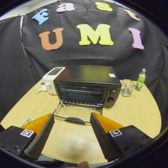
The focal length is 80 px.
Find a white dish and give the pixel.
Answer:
(27, 120)

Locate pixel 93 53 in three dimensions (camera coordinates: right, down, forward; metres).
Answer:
(0.105, -0.344, 0.700)

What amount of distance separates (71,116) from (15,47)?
109.5 centimetres

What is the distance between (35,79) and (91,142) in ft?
3.57

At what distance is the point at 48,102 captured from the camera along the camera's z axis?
46.7 centimetres

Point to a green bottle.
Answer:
(141, 79)

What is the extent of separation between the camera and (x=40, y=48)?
0.71m

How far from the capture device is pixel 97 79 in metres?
0.36

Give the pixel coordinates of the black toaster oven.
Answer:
(87,86)

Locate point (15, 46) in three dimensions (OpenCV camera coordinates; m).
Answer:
(-0.836, -0.587, 0.542)

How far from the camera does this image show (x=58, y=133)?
0.28 meters

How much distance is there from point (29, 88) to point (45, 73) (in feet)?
1.22

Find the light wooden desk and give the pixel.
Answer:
(138,116)

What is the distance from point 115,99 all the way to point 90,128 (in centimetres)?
21.6

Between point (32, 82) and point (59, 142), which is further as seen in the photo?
point (32, 82)

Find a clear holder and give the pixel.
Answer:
(127, 88)

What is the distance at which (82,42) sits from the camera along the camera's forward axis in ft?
2.15

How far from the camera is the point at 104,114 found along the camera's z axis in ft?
1.26

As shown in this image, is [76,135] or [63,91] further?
[63,91]

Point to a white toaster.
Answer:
[51,80]

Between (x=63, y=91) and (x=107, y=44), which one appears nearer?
(x=63, y=91)

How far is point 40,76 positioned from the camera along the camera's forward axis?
0.90 meters

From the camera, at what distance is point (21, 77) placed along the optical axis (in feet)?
2.44
